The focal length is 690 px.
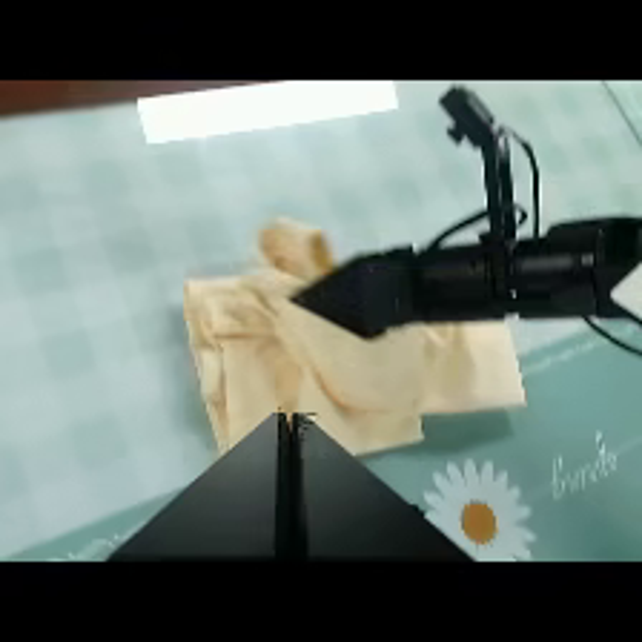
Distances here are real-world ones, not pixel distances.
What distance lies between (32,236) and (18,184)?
5.1cm

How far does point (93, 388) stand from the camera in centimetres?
55.9

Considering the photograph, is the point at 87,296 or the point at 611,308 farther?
the point at 87,296

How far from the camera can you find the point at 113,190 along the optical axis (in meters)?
0.628

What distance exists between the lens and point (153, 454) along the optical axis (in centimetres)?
55.7

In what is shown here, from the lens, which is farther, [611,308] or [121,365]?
[121,365]

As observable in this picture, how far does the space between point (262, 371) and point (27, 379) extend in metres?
0.193

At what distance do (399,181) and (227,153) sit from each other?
0.191 metres

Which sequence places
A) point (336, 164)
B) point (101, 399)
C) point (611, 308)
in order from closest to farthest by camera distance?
point (611, 308)
point (101, 399)
point (336, 164)

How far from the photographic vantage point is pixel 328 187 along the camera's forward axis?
0.711 meters

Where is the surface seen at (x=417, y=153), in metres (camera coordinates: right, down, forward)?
(0.132, -0.200, 0.770)

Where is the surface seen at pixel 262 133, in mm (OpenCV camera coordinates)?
(-38, -205, 708)

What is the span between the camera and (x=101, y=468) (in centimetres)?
54.0

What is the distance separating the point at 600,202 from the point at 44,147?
639 mm

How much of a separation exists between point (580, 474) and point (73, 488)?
489mm

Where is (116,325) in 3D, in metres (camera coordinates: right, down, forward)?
(-0.155, -0.006, 0.584)

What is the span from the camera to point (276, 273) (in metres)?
0.625

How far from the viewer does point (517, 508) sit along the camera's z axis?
65.7cm

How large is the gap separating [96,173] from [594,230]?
426 mm

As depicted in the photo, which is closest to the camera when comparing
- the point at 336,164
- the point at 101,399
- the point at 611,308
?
the point at 611,308

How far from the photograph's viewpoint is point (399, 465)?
630 mm

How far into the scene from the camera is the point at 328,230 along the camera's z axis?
693 millimetres

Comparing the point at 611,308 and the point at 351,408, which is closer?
the point at 611,308
